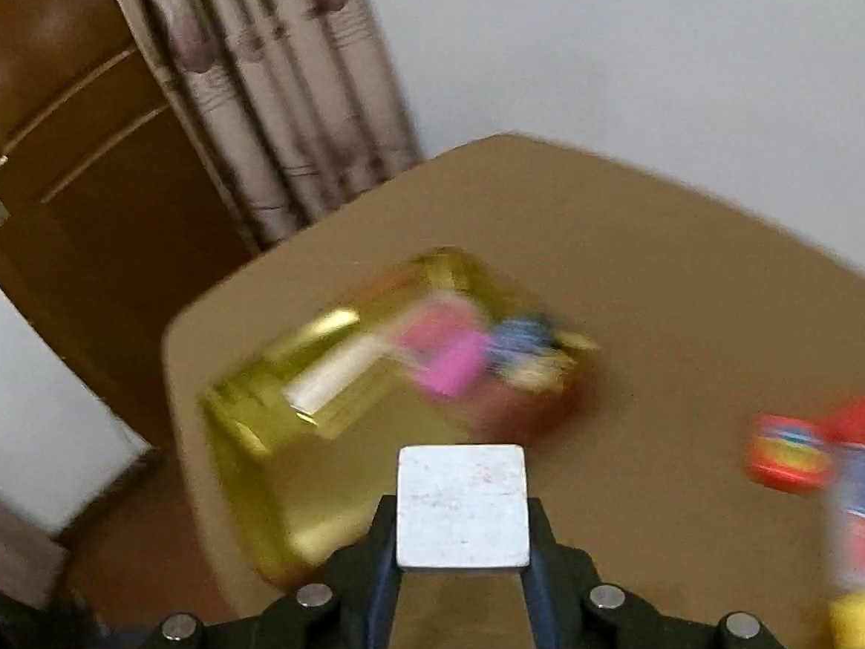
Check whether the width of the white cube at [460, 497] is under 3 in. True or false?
True
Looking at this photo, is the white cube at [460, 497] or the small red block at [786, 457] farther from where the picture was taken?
The small red block
